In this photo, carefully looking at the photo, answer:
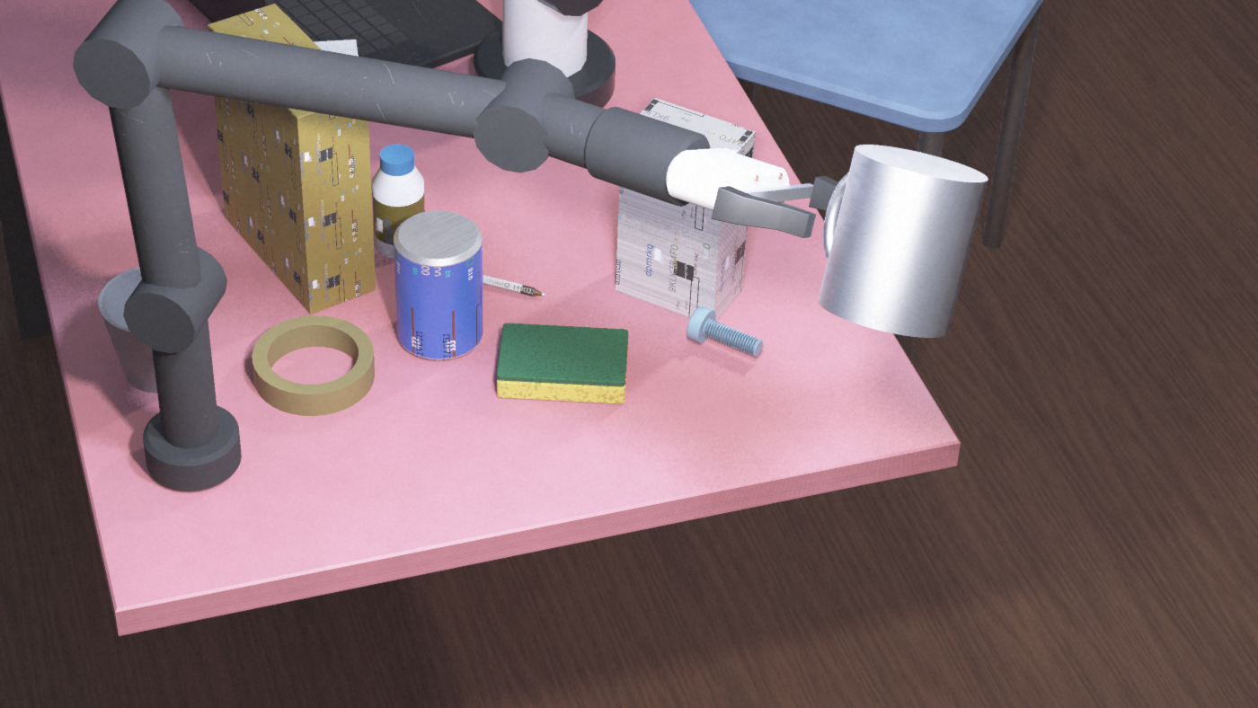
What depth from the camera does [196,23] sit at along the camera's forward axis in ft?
8.081

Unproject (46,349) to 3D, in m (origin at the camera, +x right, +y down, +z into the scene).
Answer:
(-0.744, -0.005, 3.125)

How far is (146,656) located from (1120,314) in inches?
53.40

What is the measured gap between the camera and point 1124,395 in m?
3.127

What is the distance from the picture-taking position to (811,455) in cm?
200.9

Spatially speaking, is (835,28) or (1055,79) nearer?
(835,28)

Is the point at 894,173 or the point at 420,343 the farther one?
the point at 420,343

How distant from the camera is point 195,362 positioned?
1887mm

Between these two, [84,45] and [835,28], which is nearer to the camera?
[84,45]

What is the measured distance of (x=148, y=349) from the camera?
199.6cm

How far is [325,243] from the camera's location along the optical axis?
2.085 m

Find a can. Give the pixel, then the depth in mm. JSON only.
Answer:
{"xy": [438, 285], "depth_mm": 2025}

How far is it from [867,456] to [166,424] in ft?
1.861

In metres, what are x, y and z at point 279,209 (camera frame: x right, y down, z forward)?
(-0.299, -0.124, 2.096)

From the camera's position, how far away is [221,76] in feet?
5.634

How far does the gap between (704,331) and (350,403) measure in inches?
12.16

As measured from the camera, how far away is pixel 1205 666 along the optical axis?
277.8 cm

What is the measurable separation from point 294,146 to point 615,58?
467 millimetres
